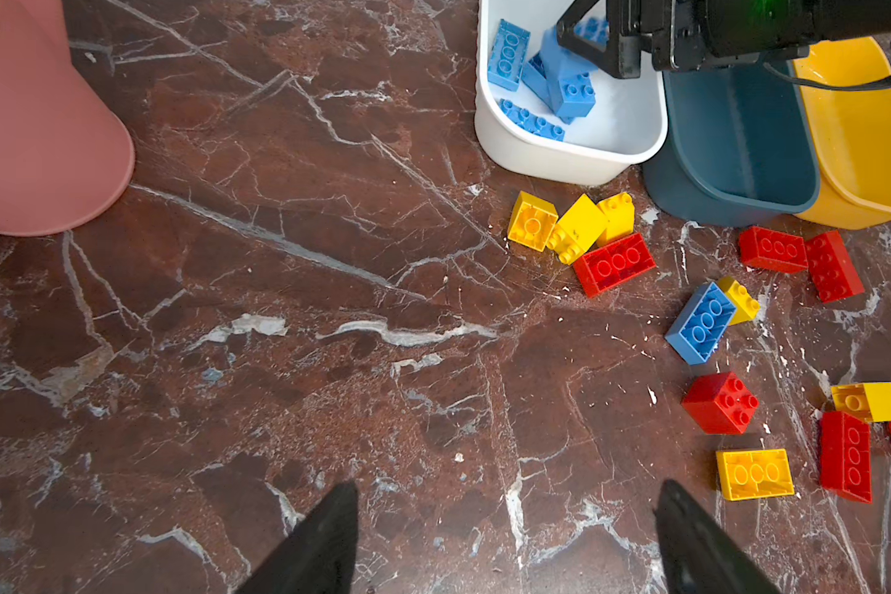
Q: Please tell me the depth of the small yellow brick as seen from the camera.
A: 366 mm.
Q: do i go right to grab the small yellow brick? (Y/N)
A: Y.
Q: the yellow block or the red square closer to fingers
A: The red square.
